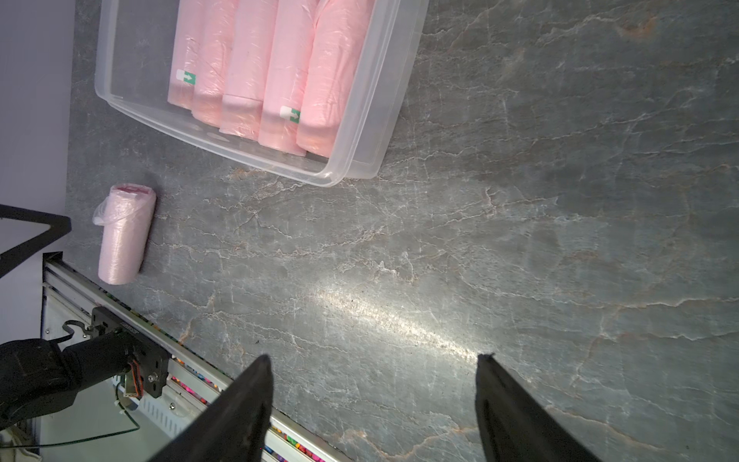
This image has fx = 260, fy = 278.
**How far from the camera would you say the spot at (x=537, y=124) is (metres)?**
0.197 metres

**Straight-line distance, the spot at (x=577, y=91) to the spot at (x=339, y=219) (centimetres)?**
21.4 centimetres

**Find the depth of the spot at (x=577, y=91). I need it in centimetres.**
18.7 centimetres

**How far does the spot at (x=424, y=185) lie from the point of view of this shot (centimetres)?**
23.1 centimetres

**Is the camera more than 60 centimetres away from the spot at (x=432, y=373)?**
No

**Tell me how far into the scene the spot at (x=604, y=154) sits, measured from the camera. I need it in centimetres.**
18.3 centimetres

